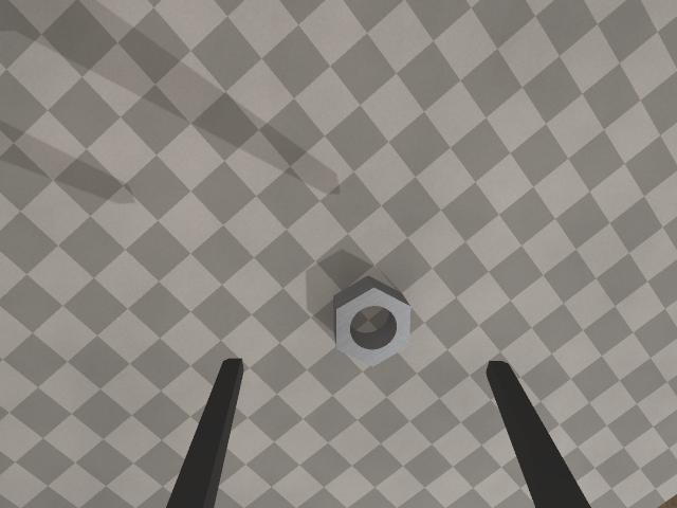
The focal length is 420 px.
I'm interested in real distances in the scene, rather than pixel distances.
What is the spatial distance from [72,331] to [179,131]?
81 millimetres

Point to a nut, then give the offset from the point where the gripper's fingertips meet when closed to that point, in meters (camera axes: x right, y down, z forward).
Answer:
[378, 339], offset (0.007, 0.003, 0.046)

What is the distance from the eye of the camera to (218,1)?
129mm

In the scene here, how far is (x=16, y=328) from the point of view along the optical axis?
14.9cm

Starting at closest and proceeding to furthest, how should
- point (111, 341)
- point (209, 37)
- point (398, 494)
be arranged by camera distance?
point (209, 37) < point (111, 341) < point (398, 494)

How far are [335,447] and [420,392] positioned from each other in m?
0.04

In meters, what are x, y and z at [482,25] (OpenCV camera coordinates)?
(0.047, -0.074, 0.137)

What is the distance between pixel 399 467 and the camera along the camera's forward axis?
17.8cm

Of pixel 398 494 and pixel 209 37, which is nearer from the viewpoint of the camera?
pixel 209 37

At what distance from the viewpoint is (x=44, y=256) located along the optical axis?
0.14m

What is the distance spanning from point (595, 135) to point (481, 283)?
6.5 centimetres

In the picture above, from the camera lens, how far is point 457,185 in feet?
0.49

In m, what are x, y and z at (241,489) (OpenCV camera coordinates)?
(-0.040, 0.097, 0.174)

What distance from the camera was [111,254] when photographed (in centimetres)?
14.5

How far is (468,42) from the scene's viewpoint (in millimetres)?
138

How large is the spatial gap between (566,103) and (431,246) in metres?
0.07

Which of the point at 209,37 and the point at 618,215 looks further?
the point at 618,215

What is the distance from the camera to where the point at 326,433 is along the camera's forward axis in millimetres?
171
